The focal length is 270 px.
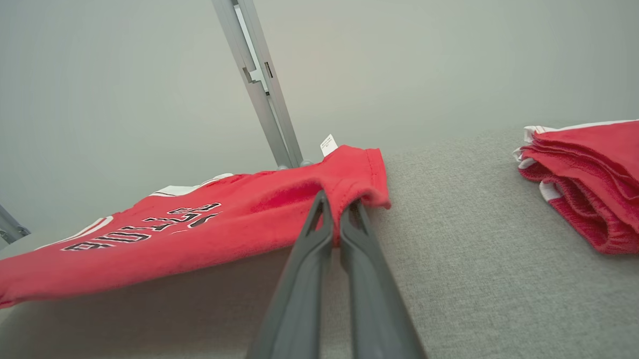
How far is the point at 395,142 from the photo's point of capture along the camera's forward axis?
676 mm

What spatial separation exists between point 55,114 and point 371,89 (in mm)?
819

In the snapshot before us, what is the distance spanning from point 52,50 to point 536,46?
43.41 inches

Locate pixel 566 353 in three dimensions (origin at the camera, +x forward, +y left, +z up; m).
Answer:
(0.138, -0.137, -0.097)

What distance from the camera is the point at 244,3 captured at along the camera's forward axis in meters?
0.537

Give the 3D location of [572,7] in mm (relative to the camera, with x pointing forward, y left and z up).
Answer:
(503, -526, 359)

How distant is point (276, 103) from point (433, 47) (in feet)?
1.237

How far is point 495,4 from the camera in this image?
51.2 centimetres

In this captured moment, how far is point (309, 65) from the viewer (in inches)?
23.44

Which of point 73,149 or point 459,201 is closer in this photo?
point 459,201

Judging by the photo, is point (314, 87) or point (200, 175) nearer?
point (314, 87)

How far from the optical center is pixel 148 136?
2.304ft

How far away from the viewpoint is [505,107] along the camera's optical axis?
61.9cm

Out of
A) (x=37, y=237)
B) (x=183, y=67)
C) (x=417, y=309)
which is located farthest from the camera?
(x=183, y=67)

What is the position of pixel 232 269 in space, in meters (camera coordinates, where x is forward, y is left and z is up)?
(0.249, 0.080, -0.083)

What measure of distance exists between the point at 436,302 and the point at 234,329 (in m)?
0.147

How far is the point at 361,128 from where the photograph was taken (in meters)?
0.666

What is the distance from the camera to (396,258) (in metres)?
0.217

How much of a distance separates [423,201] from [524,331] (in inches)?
5.32

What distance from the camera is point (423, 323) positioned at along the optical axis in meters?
0.170

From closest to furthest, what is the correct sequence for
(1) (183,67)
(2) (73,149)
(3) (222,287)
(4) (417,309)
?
(4) (417,309)
(3) (222,287)
(1) (183,67)
(2) (73,149)

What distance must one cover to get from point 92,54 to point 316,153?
1.887ft
